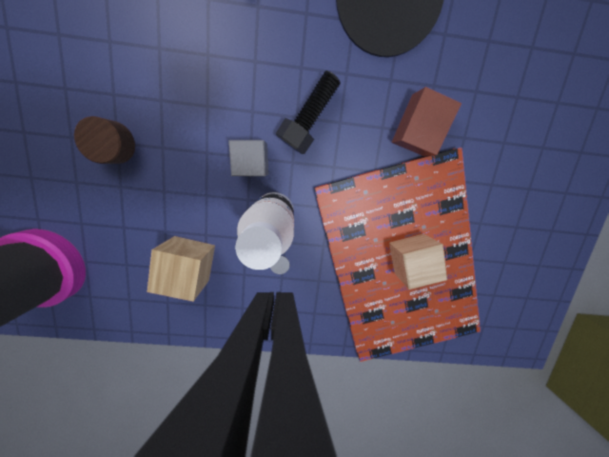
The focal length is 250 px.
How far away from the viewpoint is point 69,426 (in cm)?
131.2

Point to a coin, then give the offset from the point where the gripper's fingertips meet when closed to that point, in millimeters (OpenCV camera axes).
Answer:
(281, 266), offset (-15, 14, 184)

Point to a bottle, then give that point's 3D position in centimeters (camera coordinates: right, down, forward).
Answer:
(265,236), at (-2.6, 0.5, 16.0)

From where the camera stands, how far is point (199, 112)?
0.257 meters

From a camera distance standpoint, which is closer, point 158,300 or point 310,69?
point 310,69

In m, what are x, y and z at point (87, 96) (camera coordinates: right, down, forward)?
(-0.220, -0.133, 0.249)

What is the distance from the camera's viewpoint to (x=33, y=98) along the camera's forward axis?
0.813ft

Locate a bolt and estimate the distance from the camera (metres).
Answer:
[308, 114], 0.239 metres

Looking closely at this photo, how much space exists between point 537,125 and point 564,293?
0.745 feet

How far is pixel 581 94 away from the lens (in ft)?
0.872

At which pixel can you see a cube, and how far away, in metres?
(248, 158), 0.238 metres

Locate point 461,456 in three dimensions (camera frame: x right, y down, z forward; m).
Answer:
(0.945, 1.367, 1.476)

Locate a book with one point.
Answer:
(367, 257)

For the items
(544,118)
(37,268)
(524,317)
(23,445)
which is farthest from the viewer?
(23,445)

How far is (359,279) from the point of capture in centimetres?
30.1

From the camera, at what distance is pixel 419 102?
23.6 centimetres

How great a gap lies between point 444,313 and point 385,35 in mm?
325

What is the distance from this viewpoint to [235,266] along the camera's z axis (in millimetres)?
301

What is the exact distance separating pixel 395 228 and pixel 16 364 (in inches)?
74.48

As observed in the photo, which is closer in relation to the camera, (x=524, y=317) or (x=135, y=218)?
(x=135, y=218)

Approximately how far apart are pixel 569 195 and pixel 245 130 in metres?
0.386

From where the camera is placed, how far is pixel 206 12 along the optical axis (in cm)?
23.5

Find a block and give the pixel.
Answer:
[180,268]
